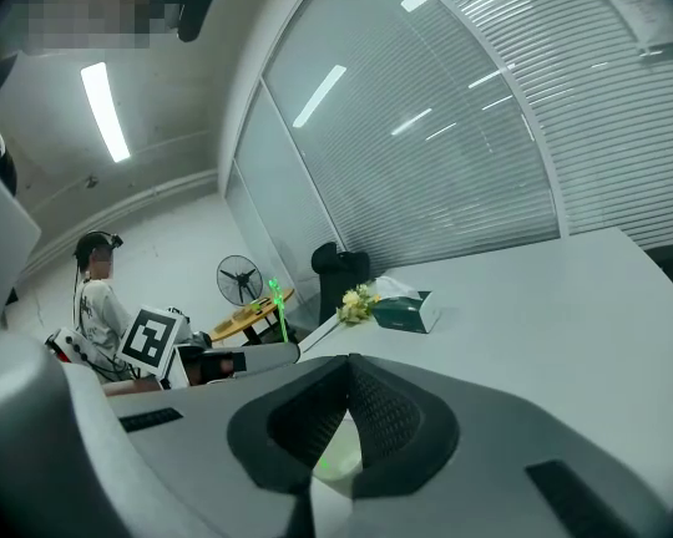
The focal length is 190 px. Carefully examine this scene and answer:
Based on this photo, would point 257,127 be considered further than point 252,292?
No

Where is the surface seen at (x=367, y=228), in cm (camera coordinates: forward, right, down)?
(100.3, 16.5, -22.1)

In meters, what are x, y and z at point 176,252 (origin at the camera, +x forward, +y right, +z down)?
(2.371, -2.394, -0.234)

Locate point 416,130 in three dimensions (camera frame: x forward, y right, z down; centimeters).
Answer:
(58.4, 30.2, -53.2)

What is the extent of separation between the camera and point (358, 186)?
910 millimetres

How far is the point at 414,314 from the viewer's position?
402mm

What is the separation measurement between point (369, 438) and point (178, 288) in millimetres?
3260

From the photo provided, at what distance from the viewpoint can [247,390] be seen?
0.068m

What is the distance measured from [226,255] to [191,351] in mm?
2988

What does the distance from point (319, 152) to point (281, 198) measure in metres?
0.630

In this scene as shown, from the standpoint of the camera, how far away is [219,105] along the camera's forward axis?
5.051ft

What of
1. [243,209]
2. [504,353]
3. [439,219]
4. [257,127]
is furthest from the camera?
[243,209]

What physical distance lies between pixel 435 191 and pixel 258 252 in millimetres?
2398

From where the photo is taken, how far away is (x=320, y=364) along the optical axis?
0.095 m

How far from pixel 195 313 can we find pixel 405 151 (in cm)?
315.3

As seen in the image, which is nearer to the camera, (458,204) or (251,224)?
(458,204)

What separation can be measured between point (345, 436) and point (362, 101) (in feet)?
3.619

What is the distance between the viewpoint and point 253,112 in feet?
4.004

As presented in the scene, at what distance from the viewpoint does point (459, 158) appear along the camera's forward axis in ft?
1.751

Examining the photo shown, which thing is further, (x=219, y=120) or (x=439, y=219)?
(x=219, y=120)

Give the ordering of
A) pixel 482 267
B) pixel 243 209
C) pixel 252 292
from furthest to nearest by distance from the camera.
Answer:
pixel 252 292
pixel 243 209
pixel 482 267

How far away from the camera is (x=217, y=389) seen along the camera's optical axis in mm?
66

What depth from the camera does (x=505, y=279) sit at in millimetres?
400
